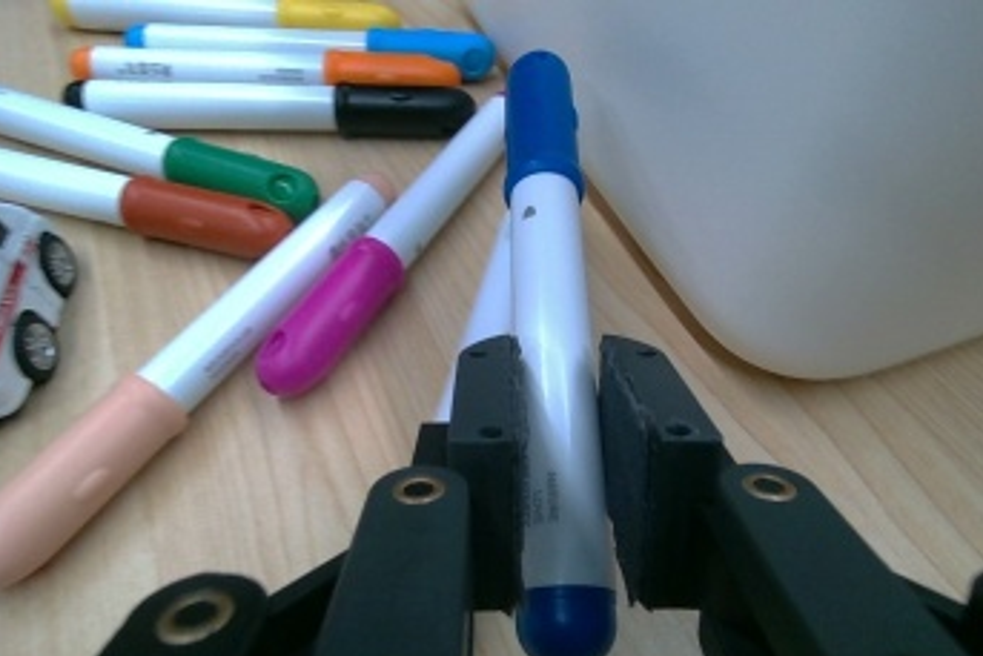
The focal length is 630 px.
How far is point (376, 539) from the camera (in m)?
0.060
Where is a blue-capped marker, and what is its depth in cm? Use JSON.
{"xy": [568, 605], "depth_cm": 8.0}
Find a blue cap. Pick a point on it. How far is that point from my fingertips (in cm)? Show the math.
Where the fingertips would meet: pixel (555, 380), depth ≈ 11.2 cm
Blue cap: pixel (543, 118), depth ≈ 15.5 cm
Forward = object depth - fingertip depth = 15.5 - 11.2 = 4.3 cm
Right of the fingertips ≈ 0.0 cm
Down from the fingertips ≈ -6.3 cm
Total distance = sqrt(forward^2 + right^2 + down^2) = sqrt(4.3^2 + 0.0^2 + (-6.3)^2) = 7.6 cm
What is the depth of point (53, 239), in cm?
16.2
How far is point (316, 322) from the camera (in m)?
0.149
